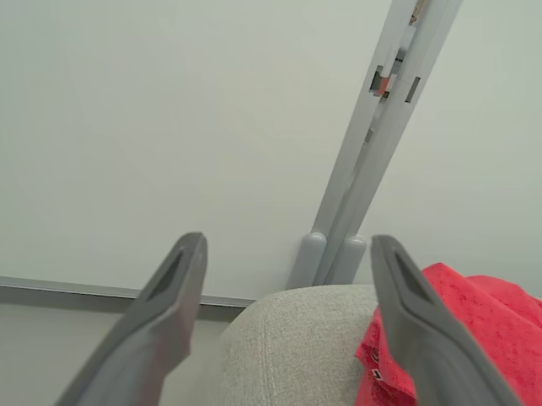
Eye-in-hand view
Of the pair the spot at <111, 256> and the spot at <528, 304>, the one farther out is the spot at <111, 256>.
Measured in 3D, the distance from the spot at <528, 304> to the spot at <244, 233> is 44.3 cm.
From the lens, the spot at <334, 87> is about 54.3 cm away.
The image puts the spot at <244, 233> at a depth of 64.2 cm.
